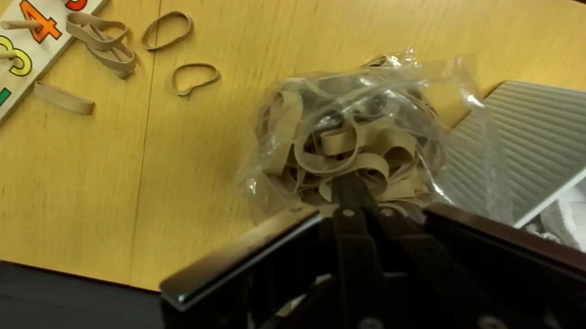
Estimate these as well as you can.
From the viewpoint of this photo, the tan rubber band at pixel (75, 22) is thirty-one centimetres away.
